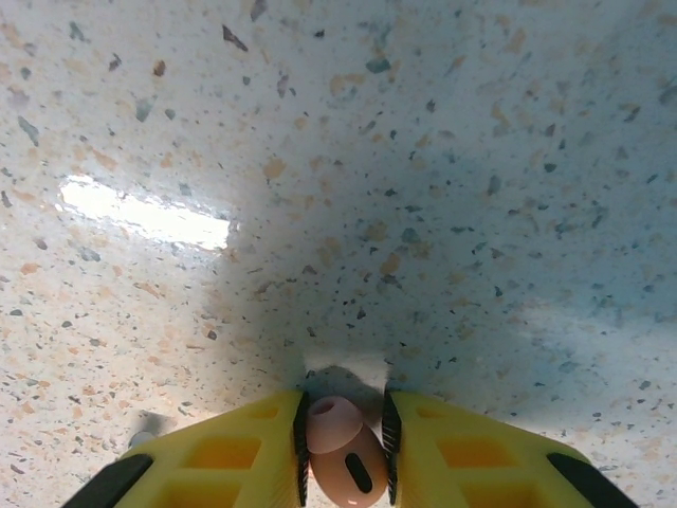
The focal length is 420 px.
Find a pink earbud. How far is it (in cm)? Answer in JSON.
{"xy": [346, 452], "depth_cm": 8.0}
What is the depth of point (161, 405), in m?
0.094
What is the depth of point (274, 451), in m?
0.064
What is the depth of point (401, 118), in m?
0.062
